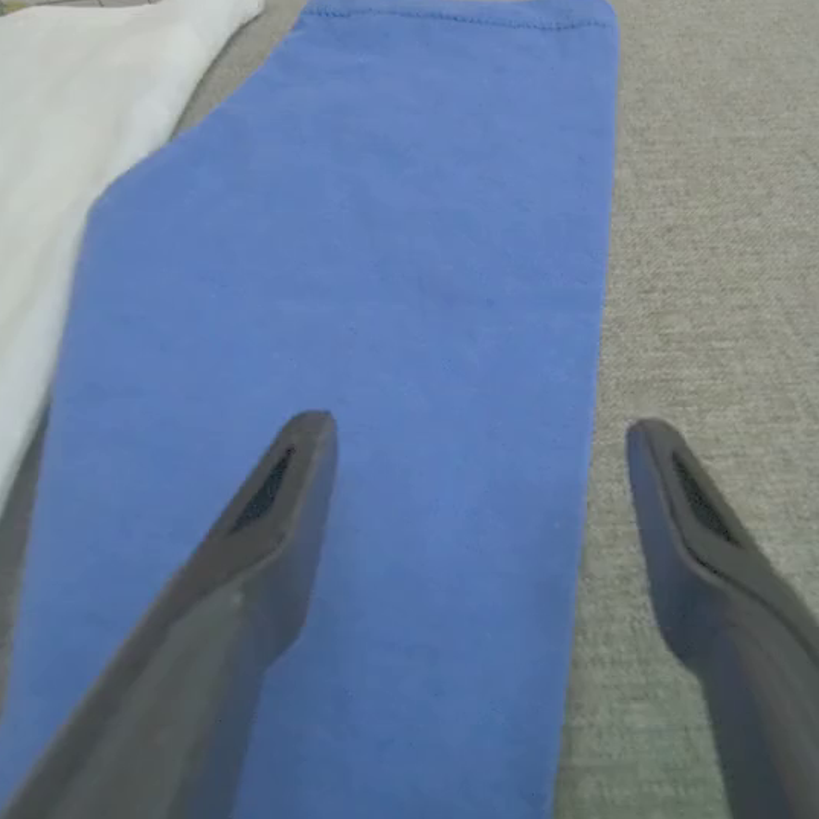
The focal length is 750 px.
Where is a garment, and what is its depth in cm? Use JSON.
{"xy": [340, 258], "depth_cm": 15.3}
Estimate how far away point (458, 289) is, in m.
0.146
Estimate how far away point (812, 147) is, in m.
0.179
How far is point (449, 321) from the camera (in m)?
0.141
